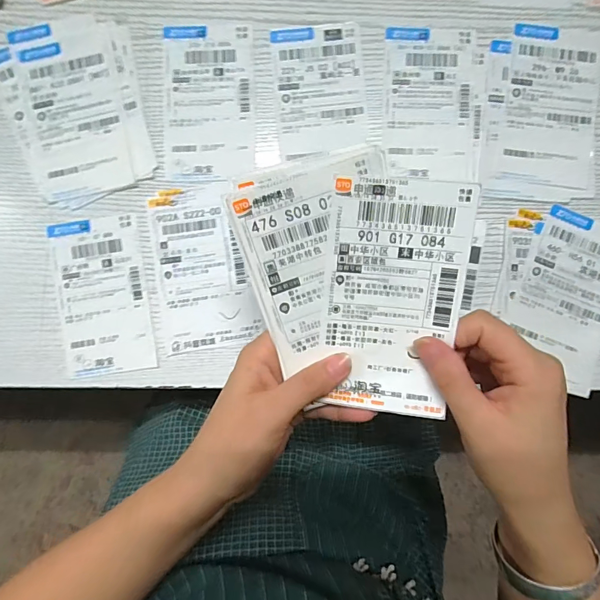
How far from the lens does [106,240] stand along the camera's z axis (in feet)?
1.117

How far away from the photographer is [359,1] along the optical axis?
1.111 feet

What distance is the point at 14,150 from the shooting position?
0.341 meters

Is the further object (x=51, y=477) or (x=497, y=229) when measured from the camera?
(x=51, y=477)

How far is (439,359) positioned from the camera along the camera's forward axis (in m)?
0.222

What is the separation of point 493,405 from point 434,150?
0.216m

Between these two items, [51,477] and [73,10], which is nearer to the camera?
[73,10]

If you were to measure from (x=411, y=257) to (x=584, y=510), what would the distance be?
114.3 centimetres

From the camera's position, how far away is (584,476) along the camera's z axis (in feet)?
3.251

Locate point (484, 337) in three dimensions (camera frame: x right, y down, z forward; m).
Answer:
(0.100, 0.020, 0.219)

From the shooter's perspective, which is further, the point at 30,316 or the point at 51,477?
the point at 51,477

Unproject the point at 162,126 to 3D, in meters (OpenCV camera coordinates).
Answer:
(-0.115, -0.145, 0.340)

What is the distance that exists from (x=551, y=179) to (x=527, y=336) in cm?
13.1

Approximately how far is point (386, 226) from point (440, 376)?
0.087m

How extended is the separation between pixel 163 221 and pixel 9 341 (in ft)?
0.535

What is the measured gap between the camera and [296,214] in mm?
216

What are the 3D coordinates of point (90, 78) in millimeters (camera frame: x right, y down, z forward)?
(-176, -186, 342)

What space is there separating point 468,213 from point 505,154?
16.7 centimetres

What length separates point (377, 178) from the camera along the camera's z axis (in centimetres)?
21.4

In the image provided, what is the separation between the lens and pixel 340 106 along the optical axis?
1.110 ft

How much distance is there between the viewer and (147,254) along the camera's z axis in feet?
1.111
